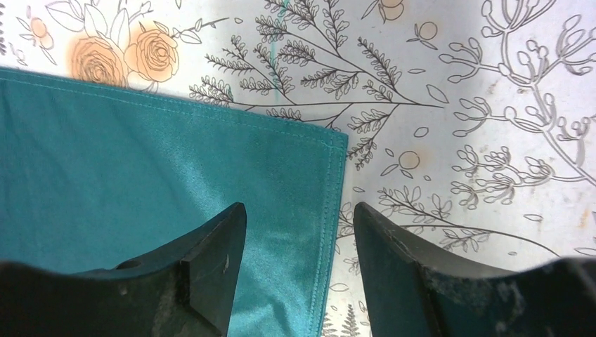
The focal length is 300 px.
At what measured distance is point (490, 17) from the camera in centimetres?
11.6

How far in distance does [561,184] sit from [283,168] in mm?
123

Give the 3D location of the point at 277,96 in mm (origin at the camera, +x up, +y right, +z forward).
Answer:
(37, -11, 148)

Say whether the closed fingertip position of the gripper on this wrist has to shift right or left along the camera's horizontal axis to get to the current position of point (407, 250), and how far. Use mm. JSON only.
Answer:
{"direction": "right", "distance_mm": 31}

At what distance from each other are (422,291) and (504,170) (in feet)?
0.310

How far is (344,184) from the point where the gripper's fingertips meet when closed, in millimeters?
26

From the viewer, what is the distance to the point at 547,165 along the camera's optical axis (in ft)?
0.412

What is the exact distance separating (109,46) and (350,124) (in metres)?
0.137

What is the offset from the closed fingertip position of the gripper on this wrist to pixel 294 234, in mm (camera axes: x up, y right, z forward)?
(-16, -3, 19)

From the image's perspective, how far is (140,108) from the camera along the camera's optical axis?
0.558 feet

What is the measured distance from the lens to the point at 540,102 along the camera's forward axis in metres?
0.120

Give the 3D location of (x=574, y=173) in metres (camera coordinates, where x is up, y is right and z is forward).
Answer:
(-0.001, 0.113, 0.124)

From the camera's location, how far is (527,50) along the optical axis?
11.6cm

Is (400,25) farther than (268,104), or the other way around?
(268,104)

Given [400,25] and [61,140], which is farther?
[61,140]

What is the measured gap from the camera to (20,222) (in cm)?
23.1

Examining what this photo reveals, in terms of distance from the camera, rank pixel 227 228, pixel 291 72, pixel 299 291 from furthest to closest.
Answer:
pixel 299 291 > pixel 291 72 > pixel 227 228

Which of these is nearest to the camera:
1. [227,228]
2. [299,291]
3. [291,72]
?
[227,228]

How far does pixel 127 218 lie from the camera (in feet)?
0.651

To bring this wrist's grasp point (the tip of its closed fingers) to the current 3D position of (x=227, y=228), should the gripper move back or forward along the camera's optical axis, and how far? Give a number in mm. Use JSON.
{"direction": "back", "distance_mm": 36}

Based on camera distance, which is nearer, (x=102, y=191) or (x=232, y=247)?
(x=232, y=247)

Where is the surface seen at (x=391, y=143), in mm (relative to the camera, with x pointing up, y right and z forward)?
(13, 42, 140)

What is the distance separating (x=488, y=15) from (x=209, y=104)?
0.130 metres

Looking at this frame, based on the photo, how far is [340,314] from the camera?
17.7 cm

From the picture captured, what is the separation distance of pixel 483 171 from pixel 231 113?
0.122 meters

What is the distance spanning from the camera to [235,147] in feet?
0.531
